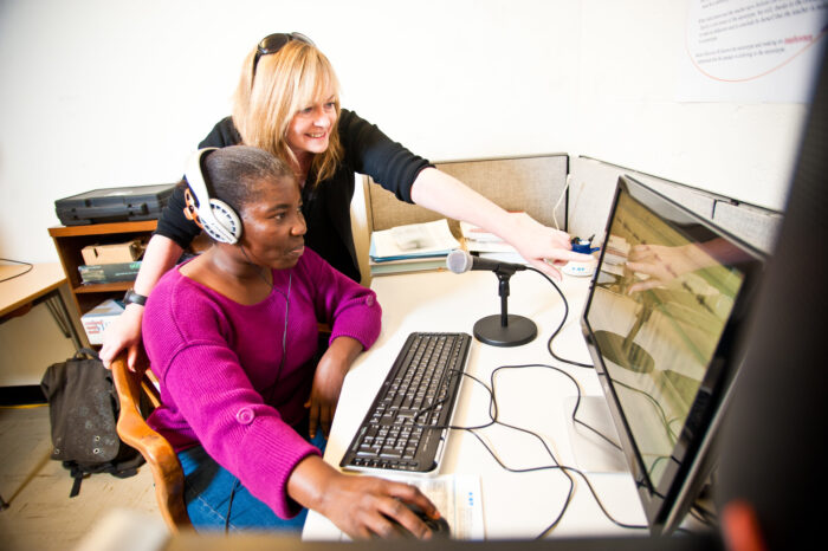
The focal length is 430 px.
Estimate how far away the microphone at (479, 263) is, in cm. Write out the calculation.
Opposite edges: (449, 253), (525, 270)
Real span across the view ≈ 18.0 cm
Apparent span = sqrt((525 - 449)^2 + (270 - 253)^2) = 78 px
Distance from the camera = focal length * real span / apparent span = 430 * 18.0 / 78 = 99.2 cm
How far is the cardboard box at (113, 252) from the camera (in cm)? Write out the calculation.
Opposite edges: (81, 256), (144, 250)
Real span across the view ≈ 27.6 cm
Apparent span = sqrt((144 - 81)^2 + (256 - 250)^2) = 63 px
Distance from the camera = focal length * real span / apparent span = 430 * 27.6 / 63 = 188.4 cm
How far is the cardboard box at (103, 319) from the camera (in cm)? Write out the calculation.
Opposite edges: (118, 300), (90, 344)
Real span across the view ≈ 23.3 cm
Apparent span = sqrt((118 - 90)^2 + (344 - 300)^2) = 52 px
Distance from the camera = focal length * real span / apparent span = 430 * 23.3 / 52 = 192.7 cm
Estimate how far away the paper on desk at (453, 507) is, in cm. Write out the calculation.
Opposite edges: (408, 483), (481, 483)
Real span across the view ≈ 10.2 cm
Apparent span = 481 - 408 = 73 px
Distance from the camera = focal length * real span / apparent span = 430 * 10.2 / 73 = 60.1 cm
